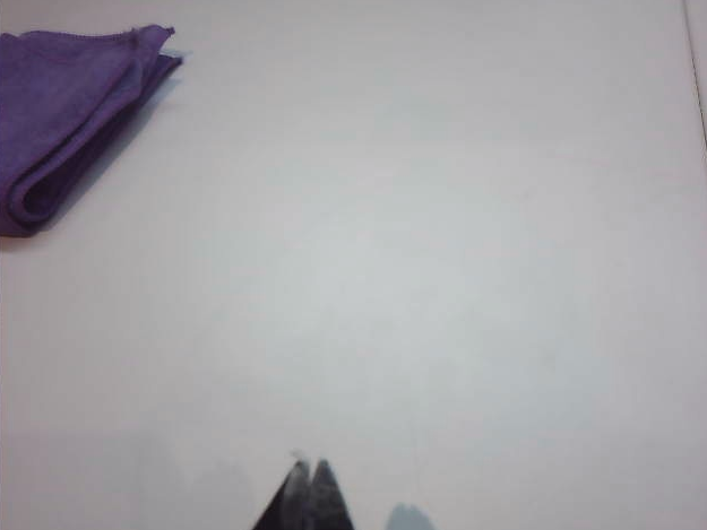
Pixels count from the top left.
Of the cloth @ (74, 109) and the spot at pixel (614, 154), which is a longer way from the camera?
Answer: I'd go with the cloth @ (74, 109).
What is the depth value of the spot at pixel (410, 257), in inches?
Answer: Its depth is about 7.6 inches.
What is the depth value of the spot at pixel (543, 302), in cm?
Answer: Around 16.9 centimetres.
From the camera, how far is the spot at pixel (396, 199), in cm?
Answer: It's roughly 21.4 centimetres from the lens.
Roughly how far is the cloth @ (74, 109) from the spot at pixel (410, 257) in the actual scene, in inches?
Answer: It's about 8.2 inches.
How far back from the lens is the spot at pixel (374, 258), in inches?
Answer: The depth is 7.8 inches.
